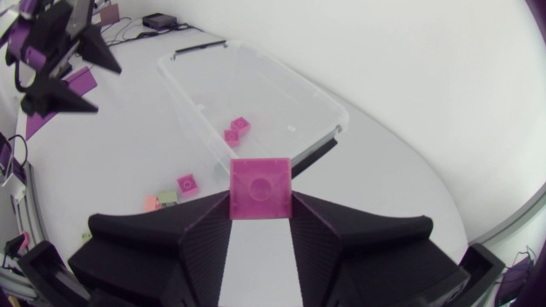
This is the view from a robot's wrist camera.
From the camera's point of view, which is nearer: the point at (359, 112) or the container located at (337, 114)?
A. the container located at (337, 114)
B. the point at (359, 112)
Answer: A
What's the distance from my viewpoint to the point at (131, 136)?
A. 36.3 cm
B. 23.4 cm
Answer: A
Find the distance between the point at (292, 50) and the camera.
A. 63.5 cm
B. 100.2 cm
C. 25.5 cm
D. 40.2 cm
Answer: A
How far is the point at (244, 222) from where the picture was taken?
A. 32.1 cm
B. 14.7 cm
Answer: A
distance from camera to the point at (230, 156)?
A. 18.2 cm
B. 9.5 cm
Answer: A
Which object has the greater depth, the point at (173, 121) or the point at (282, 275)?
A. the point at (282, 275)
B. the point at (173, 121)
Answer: B
